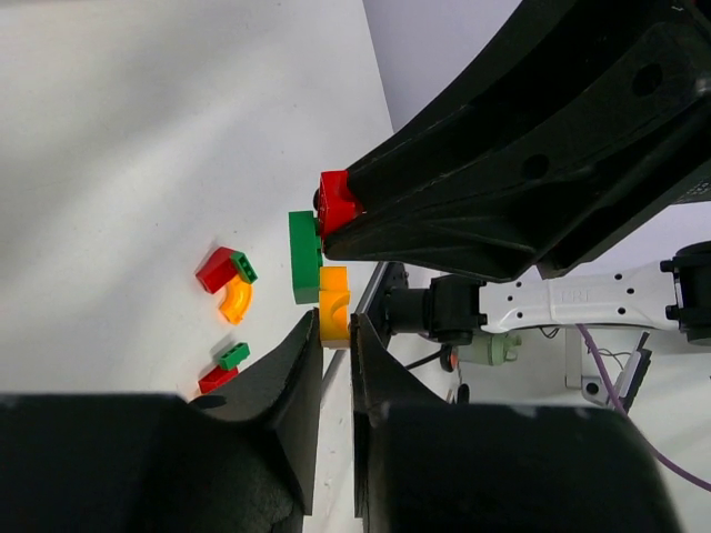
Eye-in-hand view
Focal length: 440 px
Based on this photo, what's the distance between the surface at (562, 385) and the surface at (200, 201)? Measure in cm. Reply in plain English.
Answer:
Looks like 98.3 centimeters.
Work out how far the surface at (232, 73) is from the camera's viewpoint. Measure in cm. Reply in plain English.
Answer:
About 34.6 centimeters.
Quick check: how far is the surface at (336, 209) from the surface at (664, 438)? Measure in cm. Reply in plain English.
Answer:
Close to 120.7 centimeters.
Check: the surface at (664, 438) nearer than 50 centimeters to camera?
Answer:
No
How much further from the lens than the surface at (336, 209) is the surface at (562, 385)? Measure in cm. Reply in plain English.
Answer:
86.2 centimeters, approximately.
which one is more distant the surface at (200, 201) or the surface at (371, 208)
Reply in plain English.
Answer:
The surface at (200, 201) is deeper.
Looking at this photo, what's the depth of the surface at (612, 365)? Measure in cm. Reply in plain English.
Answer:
Maybe 88.1 centimeters.
